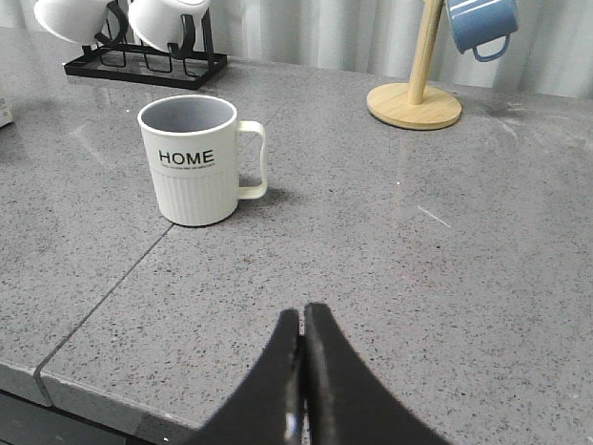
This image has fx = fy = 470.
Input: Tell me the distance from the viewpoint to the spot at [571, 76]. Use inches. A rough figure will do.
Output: 28 inches
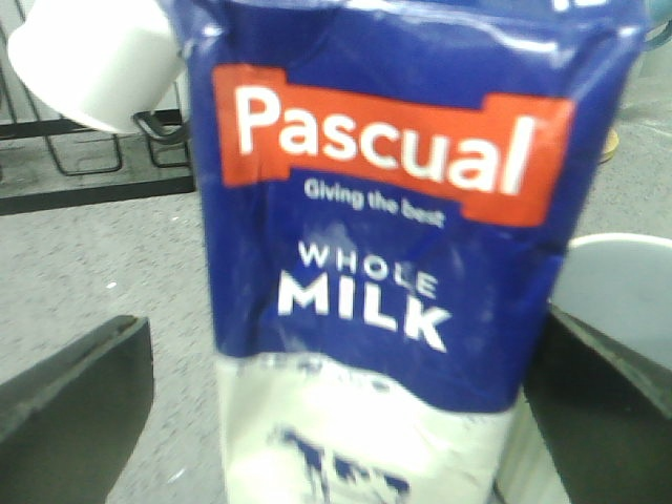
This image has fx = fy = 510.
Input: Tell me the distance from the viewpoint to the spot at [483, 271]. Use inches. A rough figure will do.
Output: 3 inches
